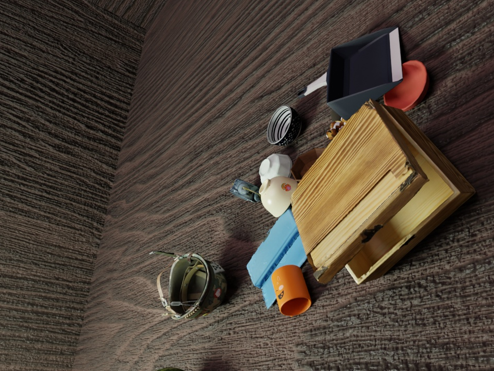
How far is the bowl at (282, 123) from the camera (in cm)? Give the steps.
Opposite edges: (283, 105), (283, 146)
Real size: about 12.0 cm
Apparent size = 146 - 105 = 41 px
Focal length: about 480 px
Distance = focal length * real size / apparent size = 480 * 12.0 / 41 = 140.5 cm
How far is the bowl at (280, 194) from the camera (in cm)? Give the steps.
Opposite edges: (278, 176), (278, 217)
Real size: about 11.4 cm
Apparent size = 217 - 176 = 41 px
Distance = focal length * real size / apparent size = 480 * 11.4 / 41 = 133.5 cm
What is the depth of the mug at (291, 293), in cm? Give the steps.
Opposite edges: (283, 266), (298, 314)
Real size: about 12.6 cm
Apparent size = sqrt((298 - 283)^2 + (314 - 266)^2) = 50 px
Distance = focal length * real size / apparent size = 480 * 12.6 / 50 = 121.0 cm
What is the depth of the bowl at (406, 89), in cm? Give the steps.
Opposite edges: (421, 62), (394, 107)
Real size: about 11.9 cm
Apparent size = sqrt((421 - 394)^2 + (107 - 62)^2) = 52 px
Distance = focal length * real size / apparent size = 480 * 11.9 / 52 = 109.8 cm
